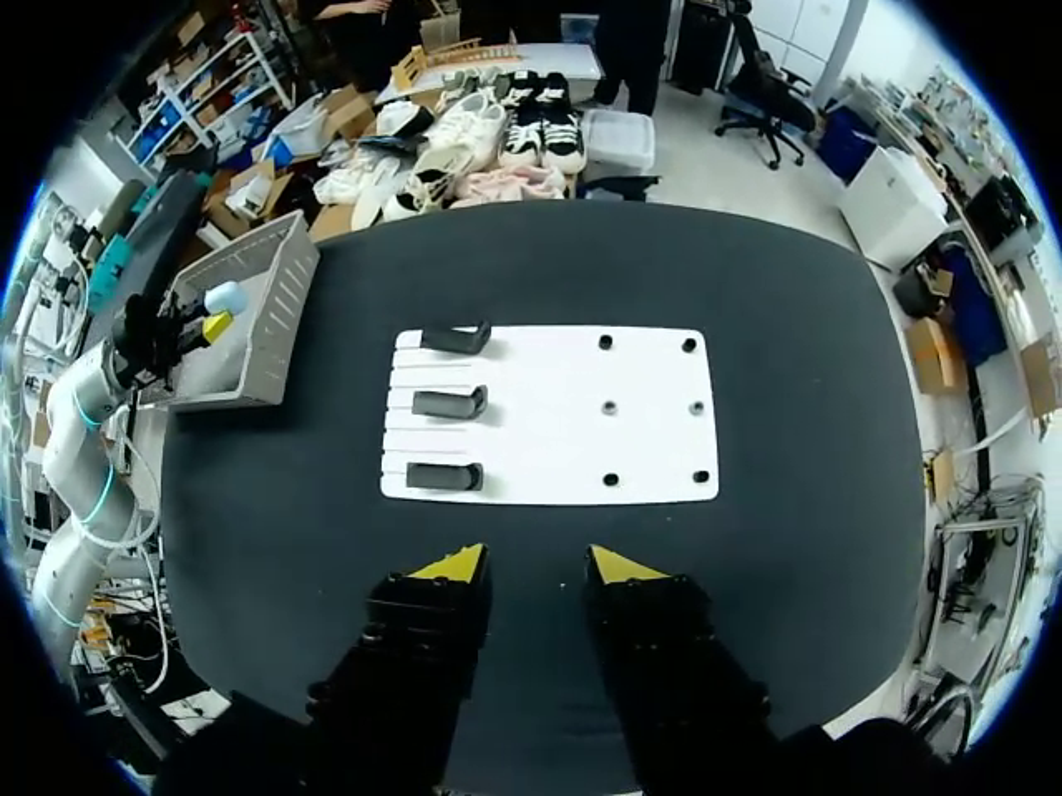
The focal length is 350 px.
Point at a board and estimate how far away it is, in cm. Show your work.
Location: (548, 415)
Opposite edges: (550, 325), (550, 504)
Span in the image = 504 − 325 = 179 px
Physical span ≈ 16.0 cm
Distance from the camera = focal length × physical span / span in the image = 350 × 16.0 / 179 = 31.3 cm
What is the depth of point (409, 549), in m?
0.283
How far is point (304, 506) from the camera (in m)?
0.296
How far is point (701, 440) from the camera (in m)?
0.285
